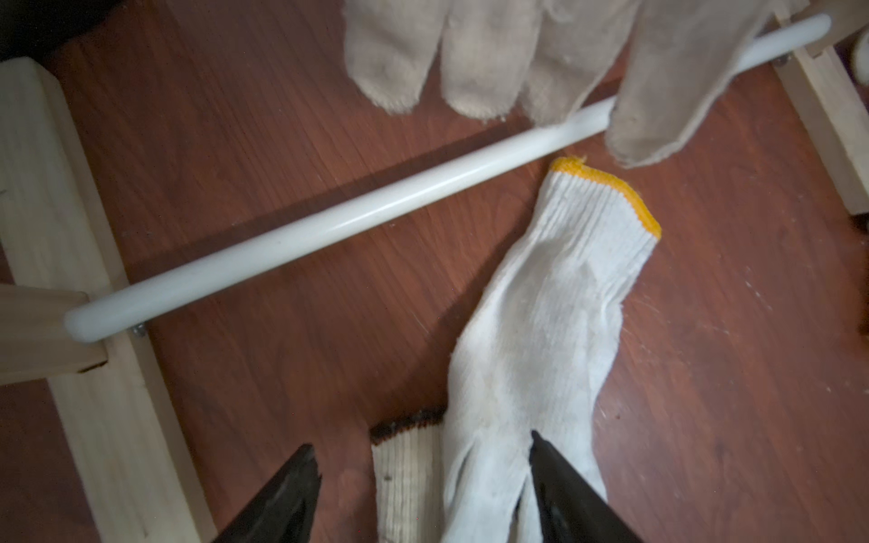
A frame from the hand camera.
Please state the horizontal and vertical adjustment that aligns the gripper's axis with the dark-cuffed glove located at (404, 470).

left by 1.0cm, then down by 3.5cm

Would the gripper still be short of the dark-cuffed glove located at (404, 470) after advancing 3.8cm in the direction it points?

no

